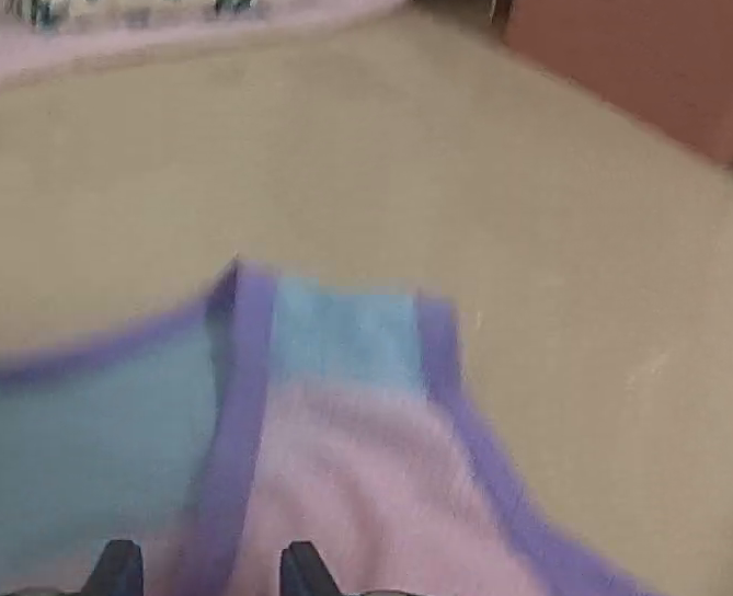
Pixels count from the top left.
Looking at the brown box located at (653, 15) and the spot at pixel (321, 485), what sits nearer the lens is the spot at pixel (321, 485).
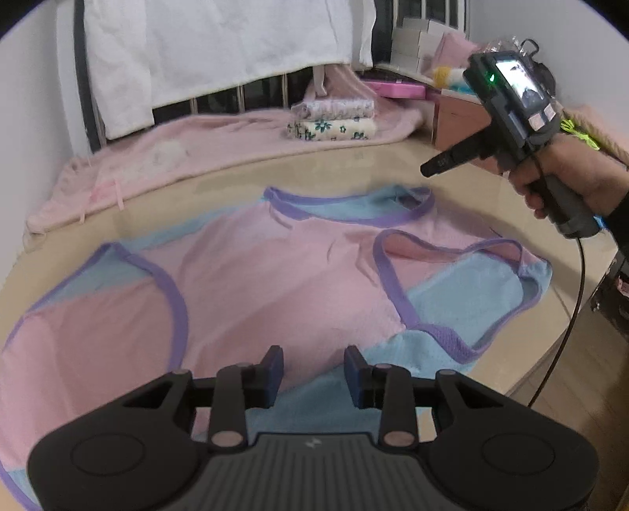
Looking at the desk located at (354, 169) and the spot at pixel (458, 354), what sits nearer the lens is the spot at pixel (458, 354).
